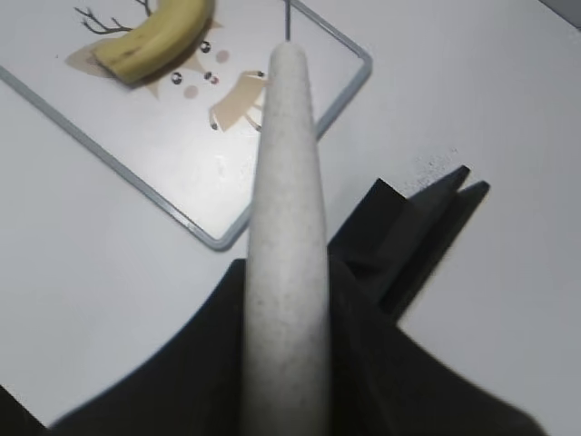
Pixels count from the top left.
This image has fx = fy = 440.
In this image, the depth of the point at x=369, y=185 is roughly 15.4 inches.
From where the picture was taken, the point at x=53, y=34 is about 15.4 inches away.
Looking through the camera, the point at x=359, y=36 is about 16.2 inches away.
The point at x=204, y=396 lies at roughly 2.5 inches from the camera.
